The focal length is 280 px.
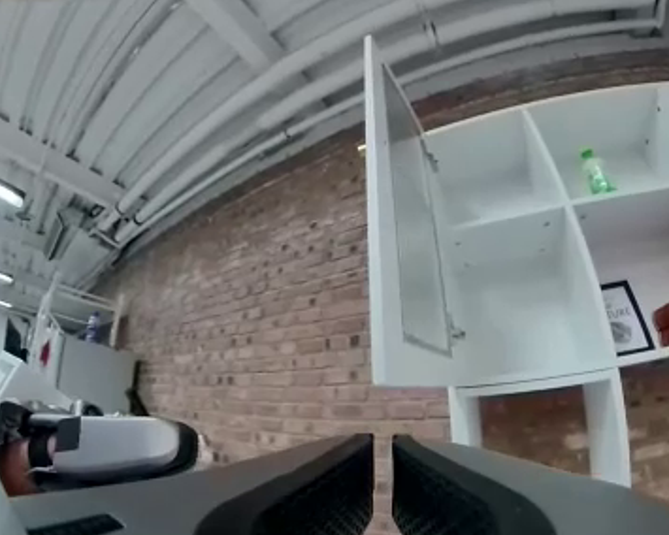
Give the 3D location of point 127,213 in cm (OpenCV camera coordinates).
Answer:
(-167.8, -45.1, 211.8)

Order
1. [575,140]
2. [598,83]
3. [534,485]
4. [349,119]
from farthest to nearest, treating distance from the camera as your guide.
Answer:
[349,119] → [598,83] → [575,140] → [534,485]

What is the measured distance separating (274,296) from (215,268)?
22.21 inches

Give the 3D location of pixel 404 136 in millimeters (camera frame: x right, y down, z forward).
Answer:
(120, -241, 488)

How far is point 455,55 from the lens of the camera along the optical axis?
1.016m

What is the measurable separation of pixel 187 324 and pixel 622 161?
2.086 meters

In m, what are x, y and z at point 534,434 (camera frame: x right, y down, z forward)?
(0.495, 0.422, 0.535)

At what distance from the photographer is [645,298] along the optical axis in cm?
44.2

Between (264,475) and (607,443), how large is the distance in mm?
611

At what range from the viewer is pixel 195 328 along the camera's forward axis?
151.9cm

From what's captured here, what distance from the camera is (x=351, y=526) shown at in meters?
0.085

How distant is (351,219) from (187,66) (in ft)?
4.548

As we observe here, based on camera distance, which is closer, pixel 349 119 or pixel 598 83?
pixel 598 83

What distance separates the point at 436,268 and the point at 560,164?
0.623 m

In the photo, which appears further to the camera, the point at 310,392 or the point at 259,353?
the point at 259,353

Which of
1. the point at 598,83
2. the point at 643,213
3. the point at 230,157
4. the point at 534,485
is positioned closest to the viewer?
the point at 534,485

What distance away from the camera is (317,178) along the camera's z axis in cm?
140.0

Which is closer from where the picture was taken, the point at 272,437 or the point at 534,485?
the point at 534,485

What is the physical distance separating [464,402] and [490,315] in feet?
0.977

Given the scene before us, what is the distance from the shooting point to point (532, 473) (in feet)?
0.187

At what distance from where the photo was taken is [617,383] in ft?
0.964

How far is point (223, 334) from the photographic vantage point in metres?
1.355

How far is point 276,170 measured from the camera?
1.654m
